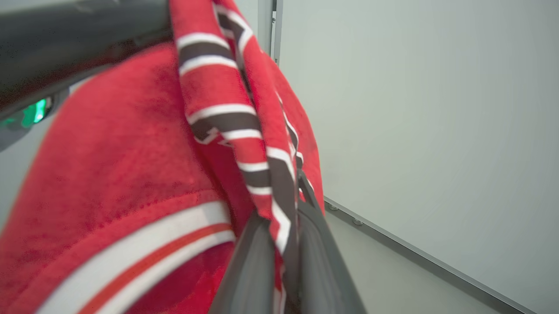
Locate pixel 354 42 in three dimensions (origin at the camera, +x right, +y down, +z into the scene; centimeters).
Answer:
(18.4, -27.9, 52.2)

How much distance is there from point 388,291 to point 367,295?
6.9 cm

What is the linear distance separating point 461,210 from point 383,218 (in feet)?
0.64

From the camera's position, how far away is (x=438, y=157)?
1.628 ft

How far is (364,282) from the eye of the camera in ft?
1.97

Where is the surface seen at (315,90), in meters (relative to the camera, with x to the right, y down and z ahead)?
(0.107, -0.197, 0.644)

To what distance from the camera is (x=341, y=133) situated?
638mm

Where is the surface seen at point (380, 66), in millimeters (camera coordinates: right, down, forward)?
(239, -213, 506)

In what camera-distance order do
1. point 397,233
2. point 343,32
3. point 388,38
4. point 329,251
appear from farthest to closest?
point 397,233 > point 343,32 > point 388,38 > point 329,251

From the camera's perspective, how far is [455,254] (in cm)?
54.0

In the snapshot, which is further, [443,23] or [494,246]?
[494,246]

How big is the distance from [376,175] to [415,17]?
38.5 cm

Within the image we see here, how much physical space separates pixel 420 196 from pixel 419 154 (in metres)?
0.12

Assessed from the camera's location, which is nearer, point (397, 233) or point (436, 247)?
point (436, 247)

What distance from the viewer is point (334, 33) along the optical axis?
1.779 feet

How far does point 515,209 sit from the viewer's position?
0.43 metres

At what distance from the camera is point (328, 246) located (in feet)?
0.21

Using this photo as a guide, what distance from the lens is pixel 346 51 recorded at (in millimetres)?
543

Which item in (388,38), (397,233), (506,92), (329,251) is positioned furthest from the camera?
(397,233)

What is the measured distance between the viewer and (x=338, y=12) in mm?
515

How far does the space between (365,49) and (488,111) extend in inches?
11.25

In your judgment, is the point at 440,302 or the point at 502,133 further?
the point at 440,302

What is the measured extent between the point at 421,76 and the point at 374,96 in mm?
109
